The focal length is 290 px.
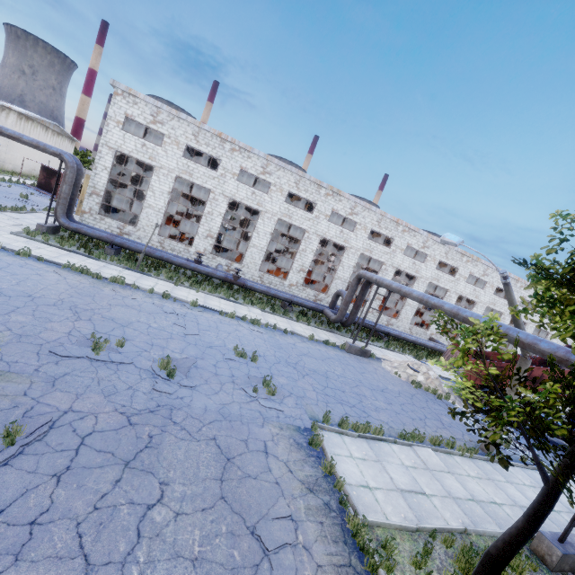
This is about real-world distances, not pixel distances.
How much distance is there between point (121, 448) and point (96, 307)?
7427mm

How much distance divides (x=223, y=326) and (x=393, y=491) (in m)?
10.0

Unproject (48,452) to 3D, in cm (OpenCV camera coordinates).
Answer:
(-446, 307, 536)

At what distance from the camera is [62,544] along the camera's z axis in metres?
4.18

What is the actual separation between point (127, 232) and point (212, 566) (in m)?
23.9

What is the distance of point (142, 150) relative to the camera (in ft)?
72.8

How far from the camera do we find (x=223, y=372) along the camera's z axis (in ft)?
34.4

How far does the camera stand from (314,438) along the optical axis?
340 inches

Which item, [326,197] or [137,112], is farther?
[326,197]

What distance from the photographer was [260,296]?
23.7 m

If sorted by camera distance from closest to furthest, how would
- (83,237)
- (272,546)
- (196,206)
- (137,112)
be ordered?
(272,546) < (83,237) < (137,112) < (196,206)

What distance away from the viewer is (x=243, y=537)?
5.23 m

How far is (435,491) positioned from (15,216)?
1090 inches

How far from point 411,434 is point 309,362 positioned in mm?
5441

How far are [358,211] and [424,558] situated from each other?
2532cm

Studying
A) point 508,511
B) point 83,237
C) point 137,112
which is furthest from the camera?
point 137,112

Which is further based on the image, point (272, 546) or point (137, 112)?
point (137, 112)

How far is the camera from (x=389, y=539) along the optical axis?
638 centimetres

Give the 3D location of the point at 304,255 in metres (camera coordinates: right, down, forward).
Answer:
(1.58, -3.02, 27.25)

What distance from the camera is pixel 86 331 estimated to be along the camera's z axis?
9.65m

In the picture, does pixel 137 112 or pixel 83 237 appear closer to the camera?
pixel 83 237

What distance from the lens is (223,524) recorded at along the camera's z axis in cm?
532

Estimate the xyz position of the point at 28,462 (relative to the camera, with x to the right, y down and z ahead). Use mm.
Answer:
(-4568, 3079, 5066)
